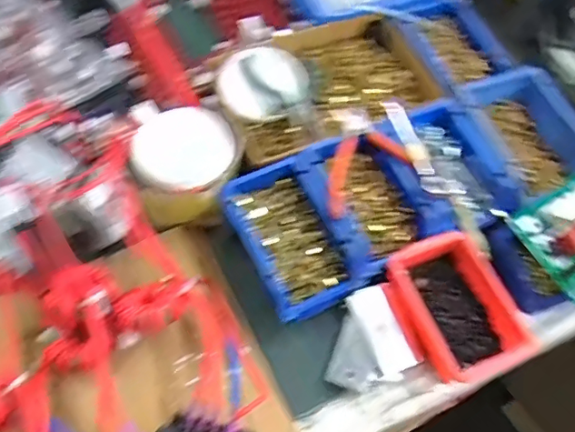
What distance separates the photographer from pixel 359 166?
0.628 metres

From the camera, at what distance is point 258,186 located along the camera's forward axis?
2.001 ft

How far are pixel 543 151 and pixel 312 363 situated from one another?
0.409 m

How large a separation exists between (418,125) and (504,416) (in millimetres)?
917

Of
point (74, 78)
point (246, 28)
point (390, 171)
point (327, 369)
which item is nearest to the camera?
point (327, 369)

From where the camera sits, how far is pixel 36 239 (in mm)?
527

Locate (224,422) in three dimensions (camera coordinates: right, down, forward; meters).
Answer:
(-0.059, 0.195, 0.500)

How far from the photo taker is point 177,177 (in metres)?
0.564

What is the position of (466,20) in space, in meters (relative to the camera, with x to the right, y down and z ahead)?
(0.252, -0.275, 0.735)

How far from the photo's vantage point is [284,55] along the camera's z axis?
66.6 centimetres

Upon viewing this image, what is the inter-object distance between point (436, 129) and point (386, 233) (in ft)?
0.516

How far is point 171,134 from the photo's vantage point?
562 millimetres

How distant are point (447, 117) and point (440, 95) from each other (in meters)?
0.059

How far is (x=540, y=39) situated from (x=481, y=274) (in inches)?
18.99

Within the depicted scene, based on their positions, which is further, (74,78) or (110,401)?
(74,78)

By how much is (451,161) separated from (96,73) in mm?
466

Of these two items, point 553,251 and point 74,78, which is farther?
point 74,78

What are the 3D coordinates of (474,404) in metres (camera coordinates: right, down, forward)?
(0.456, 0.458, 1.274)

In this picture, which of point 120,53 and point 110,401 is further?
point 120,53

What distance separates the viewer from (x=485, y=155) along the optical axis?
624mm

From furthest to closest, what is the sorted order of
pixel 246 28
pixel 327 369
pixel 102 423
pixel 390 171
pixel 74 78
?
pixel 246 28
pixel 74 78
pixel 390 171
pixel 327 369
pixel 102 423

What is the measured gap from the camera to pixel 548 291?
0.572 m

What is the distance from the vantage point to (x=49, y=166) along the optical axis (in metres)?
0.551
